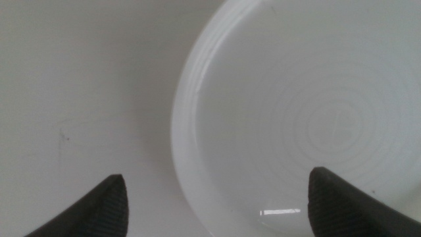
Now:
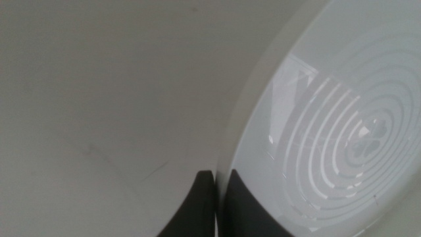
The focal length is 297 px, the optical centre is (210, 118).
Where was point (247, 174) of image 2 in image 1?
moved
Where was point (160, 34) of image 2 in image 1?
out of view
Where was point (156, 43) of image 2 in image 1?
out of view
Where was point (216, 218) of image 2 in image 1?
on the gripper
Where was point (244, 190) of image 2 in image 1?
on the gripper
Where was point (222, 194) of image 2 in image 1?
on the gripper
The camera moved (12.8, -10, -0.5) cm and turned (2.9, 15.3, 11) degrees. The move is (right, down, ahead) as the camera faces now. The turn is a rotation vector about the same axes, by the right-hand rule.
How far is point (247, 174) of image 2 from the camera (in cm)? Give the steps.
Match in image 1: it moved, so can't triangulate
Estimated depth ≈ 12.1 cm
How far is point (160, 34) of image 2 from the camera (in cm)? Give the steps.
Match in image 1: out of view, so can't triangulate
Estimated depth ≈ 18.3 cm
